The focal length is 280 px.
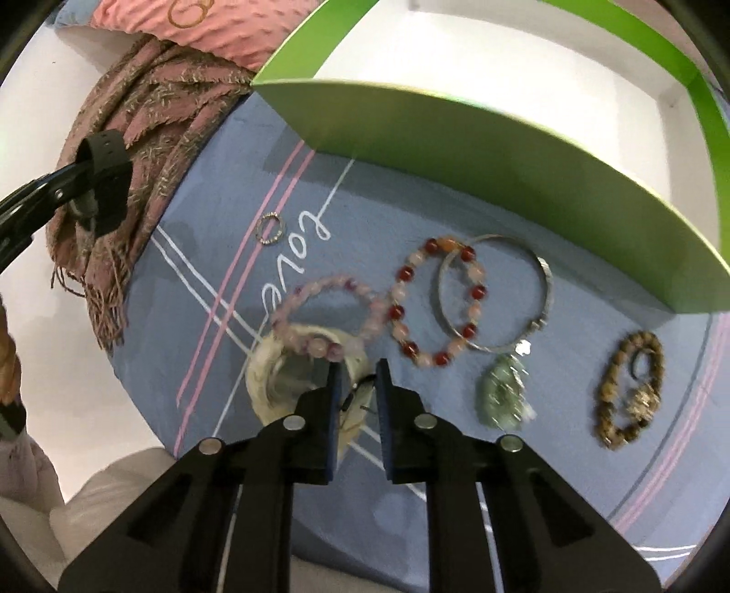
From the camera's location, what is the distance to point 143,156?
0.186 metres

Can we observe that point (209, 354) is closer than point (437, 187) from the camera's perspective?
No

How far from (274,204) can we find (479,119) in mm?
142

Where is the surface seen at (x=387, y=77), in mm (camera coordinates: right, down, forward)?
(20, -160, 158)

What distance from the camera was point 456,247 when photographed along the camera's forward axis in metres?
0.131

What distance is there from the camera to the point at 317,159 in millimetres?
170

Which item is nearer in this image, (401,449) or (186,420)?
(401,449)

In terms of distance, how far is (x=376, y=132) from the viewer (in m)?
0.116

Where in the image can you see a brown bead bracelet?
(630,388)

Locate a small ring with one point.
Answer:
(269, 228)

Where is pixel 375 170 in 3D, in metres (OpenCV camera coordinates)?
(0.009, -0.077, 0.157)

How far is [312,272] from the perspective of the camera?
0.539 ft

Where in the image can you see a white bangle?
[265,388]

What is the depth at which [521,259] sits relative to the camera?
129 millimetres

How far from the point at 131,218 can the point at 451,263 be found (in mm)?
289

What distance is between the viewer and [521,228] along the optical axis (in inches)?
5.10

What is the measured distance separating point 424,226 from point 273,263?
9.6cm

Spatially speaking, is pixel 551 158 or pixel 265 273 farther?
pixel 265 273

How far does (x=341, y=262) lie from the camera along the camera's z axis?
15.9 cm

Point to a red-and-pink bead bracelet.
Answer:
(434, 301)

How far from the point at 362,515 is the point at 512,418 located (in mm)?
113

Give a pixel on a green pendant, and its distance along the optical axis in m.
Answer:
(502,397), 0.119 m

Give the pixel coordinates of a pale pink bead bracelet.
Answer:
(320,315)
